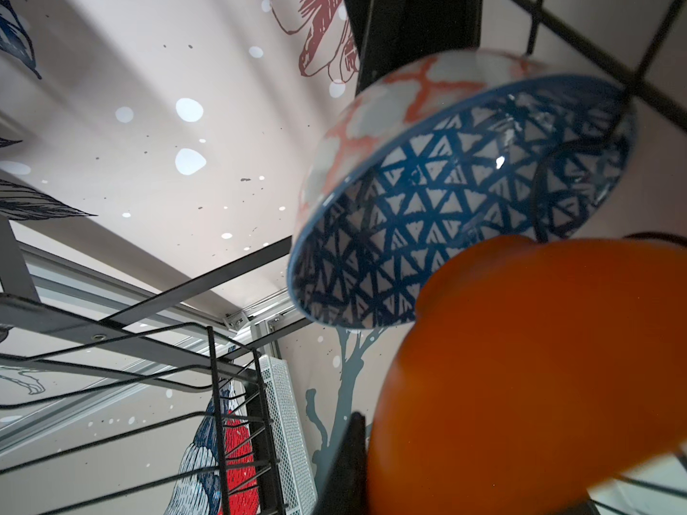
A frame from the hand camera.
How far does the spot at [174, 442] lie from the point of view of this shot (centimeters)? Digits only.
65.1
Find the depth of the spot at [419, 426]. Measure in centimeters. Digits only.
6.2
How far off is the spot at [135, 497] from whoever took this picture (centimeters)? Digits only.
63.7
please estimate depth for the spot at [289, 67]
Measure in centimeters. Digits only.
30.5
Camera distance of the spot at [18, 381] (centimeters)? Digits only.
61.1
How much distance separates the camera from the spot at [374, 386] (centimeters)? Digits only.
58.5
